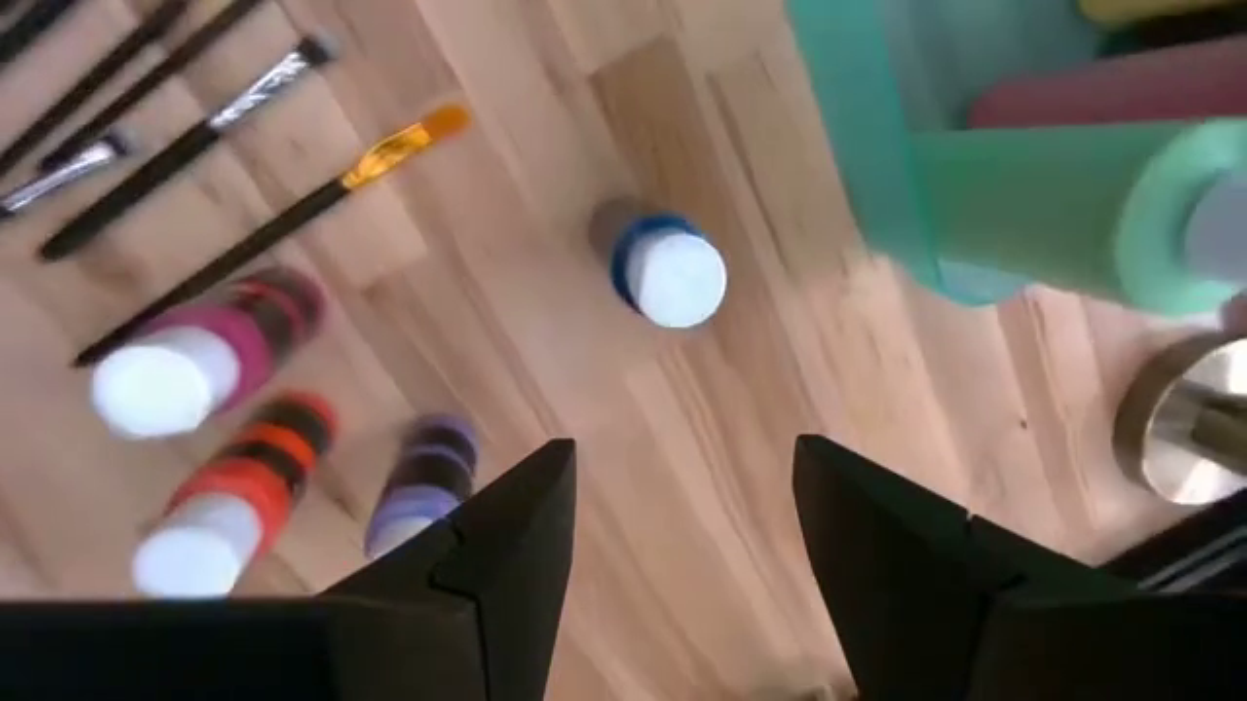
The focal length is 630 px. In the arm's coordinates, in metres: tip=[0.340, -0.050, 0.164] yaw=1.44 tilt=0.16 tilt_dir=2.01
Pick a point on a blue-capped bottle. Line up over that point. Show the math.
Blue-capped bottle: at (663, 271)
Spot straight below the gripper: (607, 286)
Error right in the image ≈ 0.007 m
Error up in the image ≈ 0.021 m
Image right, in the arm's axes = (cos(yaw), sin(yaw)) = (cos(1.44), sin(1.44)) = (0.130, 0.991)
Image up, in the arm's axes = (-sin(yaw), cos(yaw)) = (-0.991, 0.130)
Move = error right × image right + error up × image up = 0.007 × (0.130, 0.991) + 0.021 × (-0.991, 0.130) = (-0.020, 0.010) m
Target = tip + move = (0.340, -0.050) + (-0.020, 0.010) = (0.320, -0.040) m
Length of the move = √((-0.020)² + 0.010²) = 0.022 m
Lined up before moving (within 0.02 m)? 0.022 ≥ 0.02, so no
